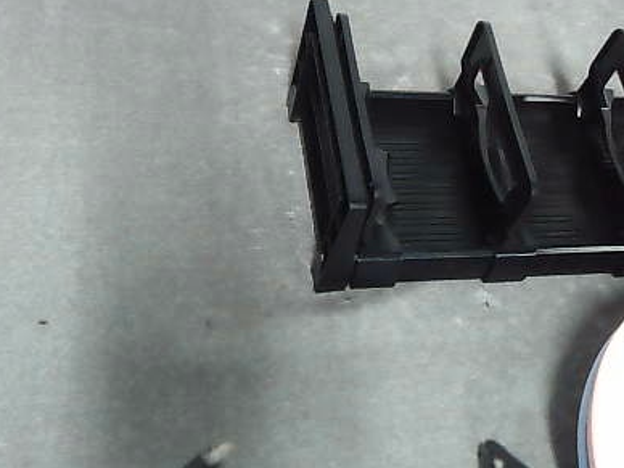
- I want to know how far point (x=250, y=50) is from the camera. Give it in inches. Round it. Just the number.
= 17
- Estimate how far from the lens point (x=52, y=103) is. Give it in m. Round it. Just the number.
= 0.40
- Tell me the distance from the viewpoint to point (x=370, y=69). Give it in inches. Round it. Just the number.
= 18
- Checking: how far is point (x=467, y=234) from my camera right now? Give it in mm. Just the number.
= 394
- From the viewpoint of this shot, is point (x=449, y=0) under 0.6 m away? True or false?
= True.
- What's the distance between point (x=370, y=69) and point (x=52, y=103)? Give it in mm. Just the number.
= 181
